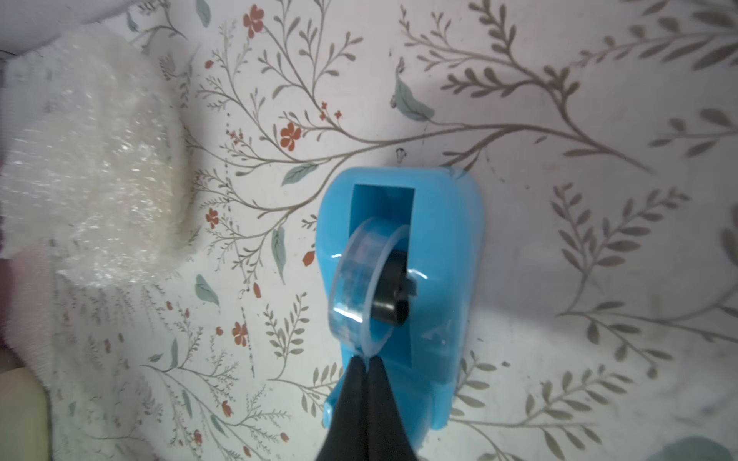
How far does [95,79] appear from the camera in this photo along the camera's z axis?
0.532 feet

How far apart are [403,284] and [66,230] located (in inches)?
9.50

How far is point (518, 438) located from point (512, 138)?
0.114 meters

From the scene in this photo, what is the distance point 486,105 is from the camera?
4.15 inches

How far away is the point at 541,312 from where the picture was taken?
0.329 ft

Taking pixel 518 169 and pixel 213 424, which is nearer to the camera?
pixel 518 169

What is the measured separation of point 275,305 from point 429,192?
13.2 cm

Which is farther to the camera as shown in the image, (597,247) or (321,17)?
(321,17)

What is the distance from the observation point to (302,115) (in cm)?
14.9

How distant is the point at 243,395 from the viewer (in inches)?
7.30

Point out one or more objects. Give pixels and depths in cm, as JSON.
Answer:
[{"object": "blue tape dispenser", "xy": [447, 248], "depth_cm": 7.4}]

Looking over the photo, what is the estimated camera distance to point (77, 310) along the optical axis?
330 mm

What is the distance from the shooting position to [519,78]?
0.327 ft

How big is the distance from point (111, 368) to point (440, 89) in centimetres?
41.9

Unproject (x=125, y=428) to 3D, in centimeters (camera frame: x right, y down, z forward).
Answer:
(-26.1, 20.5, 28.0)

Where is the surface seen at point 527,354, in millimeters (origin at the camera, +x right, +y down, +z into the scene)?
(65, 48, 103)

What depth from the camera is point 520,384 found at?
10.5cm

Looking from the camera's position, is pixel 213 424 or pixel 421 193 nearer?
pixel 421 193
